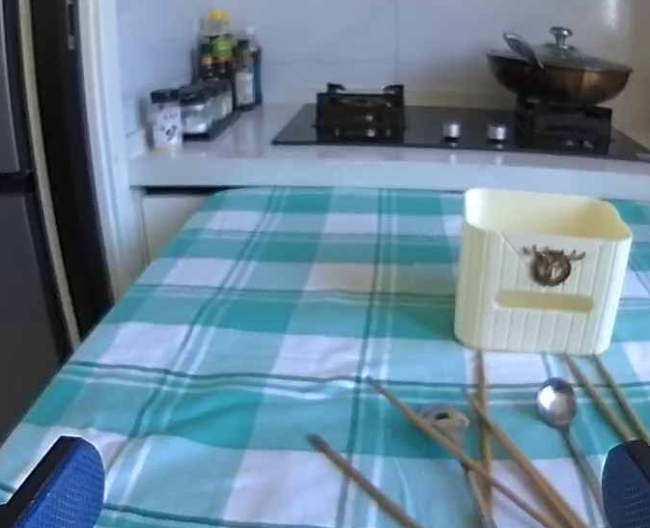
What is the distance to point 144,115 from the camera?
1.094 m

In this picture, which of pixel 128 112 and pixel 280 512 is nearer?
pixel 280 512

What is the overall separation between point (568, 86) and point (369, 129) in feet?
1.343

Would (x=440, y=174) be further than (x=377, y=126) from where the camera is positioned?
No

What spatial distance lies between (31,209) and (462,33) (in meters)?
1.084

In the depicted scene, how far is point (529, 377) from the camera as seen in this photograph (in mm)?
518

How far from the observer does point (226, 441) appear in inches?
17.79

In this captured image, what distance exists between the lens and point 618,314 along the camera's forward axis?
618 mm

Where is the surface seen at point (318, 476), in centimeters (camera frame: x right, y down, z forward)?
(-0.6, 15.5, 41.7)

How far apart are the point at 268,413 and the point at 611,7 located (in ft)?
4.549

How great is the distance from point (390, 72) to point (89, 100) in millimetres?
814

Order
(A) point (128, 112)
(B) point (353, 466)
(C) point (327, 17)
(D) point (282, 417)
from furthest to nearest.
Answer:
1. (C) point (327, 17)
2. (A) point (128, 112)
3. (D) point (282, 417)
4. (B) point (353, 466)

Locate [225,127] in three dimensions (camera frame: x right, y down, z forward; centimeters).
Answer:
(-21.1, -28.8, 123.0)

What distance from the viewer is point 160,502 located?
0.389 metres

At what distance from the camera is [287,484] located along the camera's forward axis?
410 millimetres

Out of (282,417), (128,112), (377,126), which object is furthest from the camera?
(377,126)

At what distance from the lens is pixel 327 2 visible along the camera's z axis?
1.407 m

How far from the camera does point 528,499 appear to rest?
384 mm

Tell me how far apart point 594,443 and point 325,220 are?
0.551 m

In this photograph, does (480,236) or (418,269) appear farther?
(418,269)

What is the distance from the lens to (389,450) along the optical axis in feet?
1.445

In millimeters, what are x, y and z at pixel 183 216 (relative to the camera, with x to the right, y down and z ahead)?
(-259, -86, 1065)

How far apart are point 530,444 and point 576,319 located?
0.493ft
